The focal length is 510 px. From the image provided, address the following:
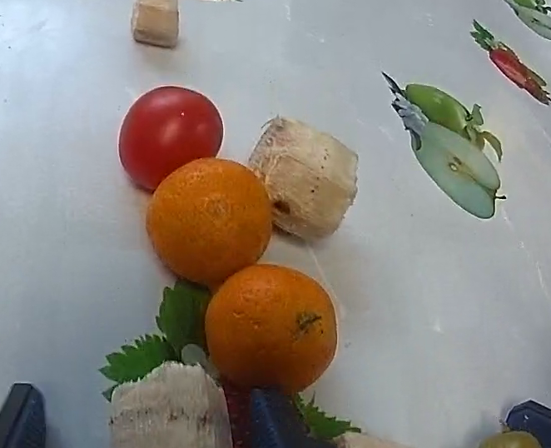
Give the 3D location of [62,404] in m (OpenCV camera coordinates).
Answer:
(-0.053, 0.046, 0.116)

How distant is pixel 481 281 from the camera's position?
0.203 metres

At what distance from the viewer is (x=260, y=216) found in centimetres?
14.0

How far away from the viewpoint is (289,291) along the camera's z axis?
12.6 centimetres

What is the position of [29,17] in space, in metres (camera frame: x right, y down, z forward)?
(-0.104, -0.095, 0.197)

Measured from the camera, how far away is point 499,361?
7.21 inches

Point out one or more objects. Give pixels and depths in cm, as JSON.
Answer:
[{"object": "red tomato", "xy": [169, 135], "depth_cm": 14.8}, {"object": "pale sugarcane chunk", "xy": [171, 442], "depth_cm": 9.6}]

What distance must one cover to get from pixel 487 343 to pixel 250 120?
128 millimetres

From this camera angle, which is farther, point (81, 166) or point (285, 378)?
point (81, 166)

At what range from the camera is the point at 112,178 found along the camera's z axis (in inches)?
6.37

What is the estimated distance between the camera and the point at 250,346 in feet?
0.397

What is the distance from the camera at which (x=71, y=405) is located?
0.117 metres

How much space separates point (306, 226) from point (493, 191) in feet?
0.448

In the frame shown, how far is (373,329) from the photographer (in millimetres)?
167

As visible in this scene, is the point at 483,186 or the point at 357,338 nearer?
the point at 357,338

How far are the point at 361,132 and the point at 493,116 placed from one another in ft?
0.403

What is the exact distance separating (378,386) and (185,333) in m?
0.064

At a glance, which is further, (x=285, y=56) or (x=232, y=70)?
(x=285, y=56)
